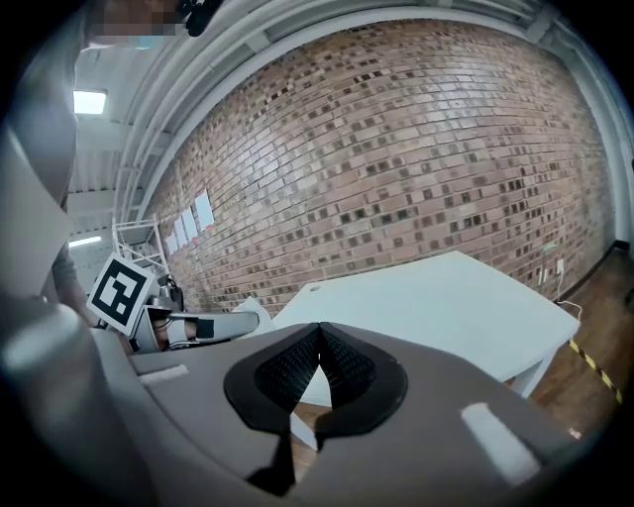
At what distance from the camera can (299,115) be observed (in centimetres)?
66.0

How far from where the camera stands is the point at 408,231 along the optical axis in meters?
0.627

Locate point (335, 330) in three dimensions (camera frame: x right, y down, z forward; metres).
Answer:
(0.011, 0.052, 0.092)

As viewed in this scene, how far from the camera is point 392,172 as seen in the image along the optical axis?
59.6cm

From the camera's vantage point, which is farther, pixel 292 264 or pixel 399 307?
pixel 292 264

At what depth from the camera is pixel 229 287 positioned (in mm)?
1102

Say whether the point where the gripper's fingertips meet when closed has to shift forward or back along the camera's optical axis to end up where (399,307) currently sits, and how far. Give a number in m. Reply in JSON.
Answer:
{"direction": "forward", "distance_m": 0.266}

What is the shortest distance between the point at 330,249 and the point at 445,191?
0.622 m

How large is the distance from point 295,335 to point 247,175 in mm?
1020

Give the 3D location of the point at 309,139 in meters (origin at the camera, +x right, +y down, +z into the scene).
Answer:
(-0.047, -0.590, 0.677)

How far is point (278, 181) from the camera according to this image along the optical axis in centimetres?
78.0

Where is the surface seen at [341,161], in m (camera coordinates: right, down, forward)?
(0.109, -0.434, 0.657)

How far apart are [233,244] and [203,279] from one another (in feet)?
2.111

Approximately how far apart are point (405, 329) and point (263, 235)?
0.848 metres

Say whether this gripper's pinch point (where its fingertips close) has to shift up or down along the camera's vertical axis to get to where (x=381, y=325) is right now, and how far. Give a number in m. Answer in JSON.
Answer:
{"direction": "down", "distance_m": 0.131}

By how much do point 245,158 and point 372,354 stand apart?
3.653 feet

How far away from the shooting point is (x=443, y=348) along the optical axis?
0.653ft

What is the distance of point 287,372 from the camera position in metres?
0.069

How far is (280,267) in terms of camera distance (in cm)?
89.0

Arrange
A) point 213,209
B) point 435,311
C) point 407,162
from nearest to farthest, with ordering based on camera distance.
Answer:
point 435,311
point 407,162
point 213,209

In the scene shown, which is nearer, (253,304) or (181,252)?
(253,304)

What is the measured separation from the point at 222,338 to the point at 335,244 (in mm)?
661

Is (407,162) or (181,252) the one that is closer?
(407,162)

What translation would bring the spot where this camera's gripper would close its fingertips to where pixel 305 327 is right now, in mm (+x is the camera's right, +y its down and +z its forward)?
(-2, -1, -10)

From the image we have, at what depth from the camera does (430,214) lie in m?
0.579

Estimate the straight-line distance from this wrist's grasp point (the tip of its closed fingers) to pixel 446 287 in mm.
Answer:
463

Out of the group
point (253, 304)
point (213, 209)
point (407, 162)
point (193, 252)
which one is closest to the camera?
point (253, 304)
